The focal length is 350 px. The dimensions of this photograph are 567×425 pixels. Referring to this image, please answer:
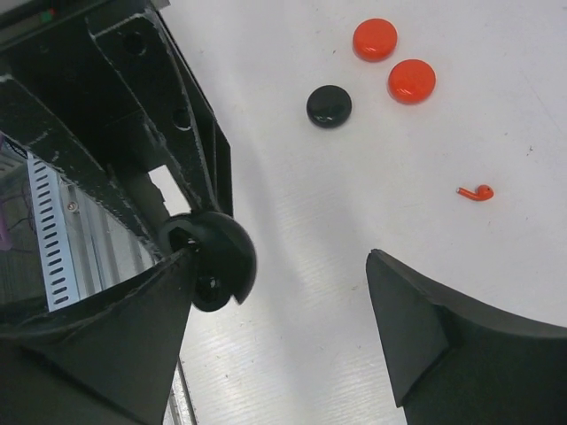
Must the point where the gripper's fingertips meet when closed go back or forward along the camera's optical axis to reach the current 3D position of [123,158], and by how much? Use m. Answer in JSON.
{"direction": "forward", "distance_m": 0.024}

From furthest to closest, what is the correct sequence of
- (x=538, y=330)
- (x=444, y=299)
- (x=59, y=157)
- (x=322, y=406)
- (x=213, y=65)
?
(x=213, y=65) > (x=322, y=406) > (x=59, y=157) > (x=444, y=299) > (x=538, y=330)

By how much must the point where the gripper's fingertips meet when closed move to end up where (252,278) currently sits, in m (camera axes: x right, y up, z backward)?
(-0.013, -0.012, -0.010)

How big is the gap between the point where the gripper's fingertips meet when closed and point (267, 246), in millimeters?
213

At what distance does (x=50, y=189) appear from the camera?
0.419m

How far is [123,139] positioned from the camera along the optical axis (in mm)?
172

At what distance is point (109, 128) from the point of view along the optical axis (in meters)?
0.163

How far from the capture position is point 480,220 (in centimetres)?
34.0

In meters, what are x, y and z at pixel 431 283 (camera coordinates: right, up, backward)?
(0.043, -0.020, -0.102)

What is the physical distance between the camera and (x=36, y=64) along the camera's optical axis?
4.89 inches

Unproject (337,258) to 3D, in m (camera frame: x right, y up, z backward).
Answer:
(0.054, -0.044, -0.349)

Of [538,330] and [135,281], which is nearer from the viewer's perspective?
[538,330]

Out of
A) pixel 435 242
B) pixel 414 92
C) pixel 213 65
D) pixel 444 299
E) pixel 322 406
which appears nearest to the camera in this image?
pixel 444 299

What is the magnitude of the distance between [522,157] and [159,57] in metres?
0.365

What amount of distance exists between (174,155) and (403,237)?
26.2 cm

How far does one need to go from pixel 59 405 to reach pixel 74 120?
0.387 feet

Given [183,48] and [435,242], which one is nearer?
[435,242]

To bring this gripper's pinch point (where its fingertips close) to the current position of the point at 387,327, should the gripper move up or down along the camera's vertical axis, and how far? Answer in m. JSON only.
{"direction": "down", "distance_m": 0.021}

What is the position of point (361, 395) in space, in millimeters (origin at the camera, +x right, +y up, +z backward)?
(71, -167, -317)

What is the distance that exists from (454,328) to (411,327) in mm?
25

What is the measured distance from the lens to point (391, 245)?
1.133ft

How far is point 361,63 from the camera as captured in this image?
1.303 feet

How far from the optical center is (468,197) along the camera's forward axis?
0.346m

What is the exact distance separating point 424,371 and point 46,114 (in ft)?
0.499

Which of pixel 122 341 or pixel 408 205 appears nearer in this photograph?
pixel 122 341

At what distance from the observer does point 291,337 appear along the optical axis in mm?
337
